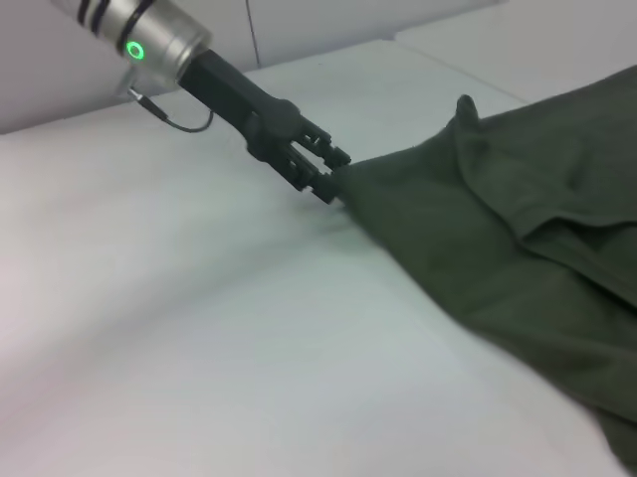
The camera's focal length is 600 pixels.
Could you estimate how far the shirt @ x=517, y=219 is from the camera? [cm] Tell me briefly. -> Looking through the camera, the shirt @ x=517, y=219 is about 43.8 centimetres away.
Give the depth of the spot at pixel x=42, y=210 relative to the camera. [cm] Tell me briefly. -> The distance between the lens and the spot at pixel x=42, y=210 is 58.6 centimetres.
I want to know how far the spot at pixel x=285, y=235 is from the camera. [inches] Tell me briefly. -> The camera is separated from the spot at pixel x=285, y=235 by 19.3 inches.
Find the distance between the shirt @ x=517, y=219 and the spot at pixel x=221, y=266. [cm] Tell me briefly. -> The spot at pixel x=221, y=266 lies at a distance from the shirt @ x=517, y=219 of about 22.4 centimetres.
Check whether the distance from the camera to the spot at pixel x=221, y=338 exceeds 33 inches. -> No.
